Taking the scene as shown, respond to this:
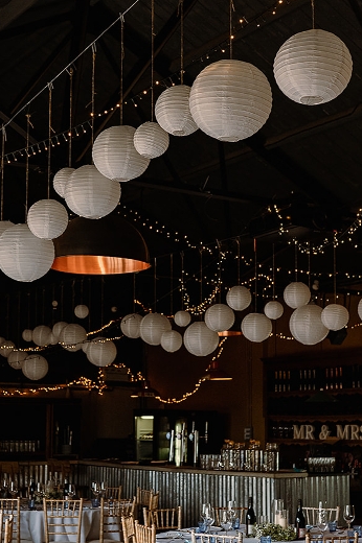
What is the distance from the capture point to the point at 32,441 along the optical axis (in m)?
16.6

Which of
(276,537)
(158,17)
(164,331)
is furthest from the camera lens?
(158,17)

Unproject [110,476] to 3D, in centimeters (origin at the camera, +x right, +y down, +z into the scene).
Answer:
(-113, 328, 1338)

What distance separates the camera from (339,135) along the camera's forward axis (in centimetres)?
1178

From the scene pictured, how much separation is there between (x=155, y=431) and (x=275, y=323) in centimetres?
318

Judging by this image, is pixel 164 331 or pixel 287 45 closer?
pixel 287 45

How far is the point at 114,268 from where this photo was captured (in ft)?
20.2

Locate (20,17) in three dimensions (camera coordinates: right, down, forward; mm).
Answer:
(-1747, -2748, 9490)

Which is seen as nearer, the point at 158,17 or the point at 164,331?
the point at 164,331

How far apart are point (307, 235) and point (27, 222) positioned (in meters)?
5.44

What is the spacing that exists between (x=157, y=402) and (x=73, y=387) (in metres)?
2.32

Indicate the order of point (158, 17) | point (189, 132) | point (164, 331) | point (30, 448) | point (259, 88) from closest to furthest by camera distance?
1. point (259, 88)
2. point (189, 132)
3. point (164, 331)
4. point (158, 17)
5. point (30, 448)

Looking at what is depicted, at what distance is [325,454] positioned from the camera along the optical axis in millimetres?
14109

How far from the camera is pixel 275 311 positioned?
9.79 m

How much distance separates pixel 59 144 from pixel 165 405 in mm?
10263

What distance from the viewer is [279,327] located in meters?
16.5

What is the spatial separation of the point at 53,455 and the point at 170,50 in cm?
864

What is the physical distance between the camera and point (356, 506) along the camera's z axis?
1378 cm

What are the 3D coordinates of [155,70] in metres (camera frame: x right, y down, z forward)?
(-0.32, -2.47, 10.82)

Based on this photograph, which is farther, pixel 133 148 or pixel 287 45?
pixel 133 148

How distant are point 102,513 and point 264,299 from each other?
570cm

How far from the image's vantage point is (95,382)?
1627 cm

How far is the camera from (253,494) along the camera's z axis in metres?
10.9
